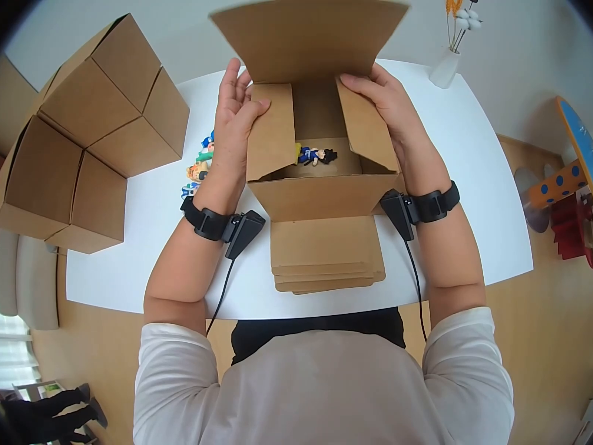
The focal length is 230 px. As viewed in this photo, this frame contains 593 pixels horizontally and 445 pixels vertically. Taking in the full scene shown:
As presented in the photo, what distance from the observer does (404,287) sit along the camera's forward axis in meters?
0.32

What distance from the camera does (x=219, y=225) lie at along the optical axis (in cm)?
27.3

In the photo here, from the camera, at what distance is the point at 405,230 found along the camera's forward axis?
284mm

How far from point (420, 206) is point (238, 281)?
0.28m

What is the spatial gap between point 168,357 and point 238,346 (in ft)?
1.16

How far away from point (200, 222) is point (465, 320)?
1.127ft

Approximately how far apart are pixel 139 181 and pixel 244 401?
48.8 cm

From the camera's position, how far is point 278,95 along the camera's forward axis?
9.84 inches

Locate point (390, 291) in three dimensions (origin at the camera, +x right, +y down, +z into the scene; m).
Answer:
(0.147, 0.107, 0.323)

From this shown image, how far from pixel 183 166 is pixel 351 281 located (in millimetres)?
389

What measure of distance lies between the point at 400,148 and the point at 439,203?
0.265 ft

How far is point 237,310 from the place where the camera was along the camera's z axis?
33.0cm

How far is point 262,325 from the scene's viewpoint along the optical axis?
547 mm

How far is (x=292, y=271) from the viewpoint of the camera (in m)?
0.34

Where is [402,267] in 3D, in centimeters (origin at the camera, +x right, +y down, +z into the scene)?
(16.9, 7.1, 33.2)

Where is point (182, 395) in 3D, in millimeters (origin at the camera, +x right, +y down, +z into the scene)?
(-113, 165, 154)

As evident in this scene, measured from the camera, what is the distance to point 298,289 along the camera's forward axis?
32.9cm

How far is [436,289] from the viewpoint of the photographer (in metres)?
0.28
